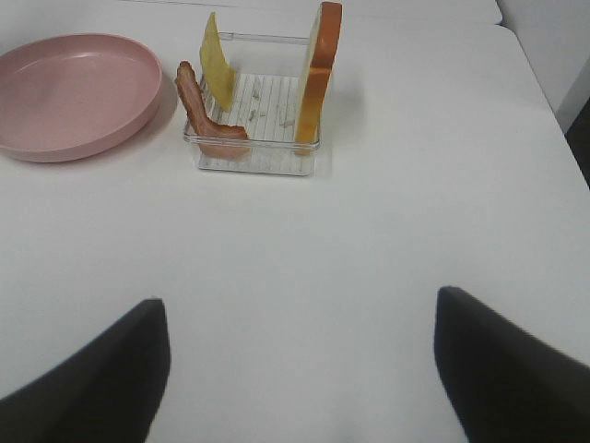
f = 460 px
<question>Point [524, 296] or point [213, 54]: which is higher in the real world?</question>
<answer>Point [213, 54]</answer>
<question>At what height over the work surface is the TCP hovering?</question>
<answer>23.5 cm</answer>
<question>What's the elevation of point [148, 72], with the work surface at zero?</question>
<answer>1.6 cm</answer>
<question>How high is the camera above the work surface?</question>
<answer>34.8 cm</answer>
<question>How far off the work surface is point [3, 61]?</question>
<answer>2.7 cm</answer>
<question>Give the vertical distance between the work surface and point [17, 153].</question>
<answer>2.0 cm</answer>
